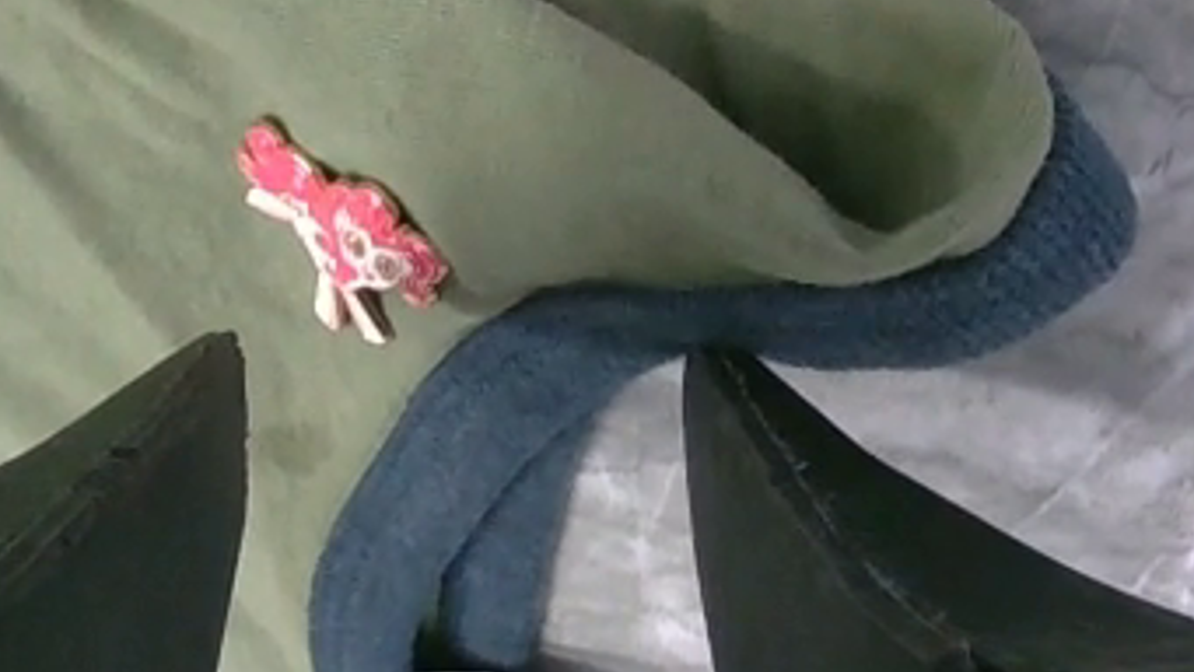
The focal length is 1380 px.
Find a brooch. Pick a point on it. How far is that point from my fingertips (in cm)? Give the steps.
Where the fingertips would meet: pixel (463, 366), depth ≈ 14.9 cm
Brooch: pixel (337, 229), depth ≈ 16.4 cm
Forward = object depth − fingertip depth = 16.4 − 14.9 = 1.5 cm
Right of the fingertips ≈ -1.5 cm
Down from the fingertips ≈ -1.4 cm
Total distance = √(forward² + right² + down²) = √(1.5² + (-1.5)² + (-1.4)²) = 2.5 cm
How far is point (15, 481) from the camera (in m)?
0.101
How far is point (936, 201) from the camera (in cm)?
12.7
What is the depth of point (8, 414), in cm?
20.3
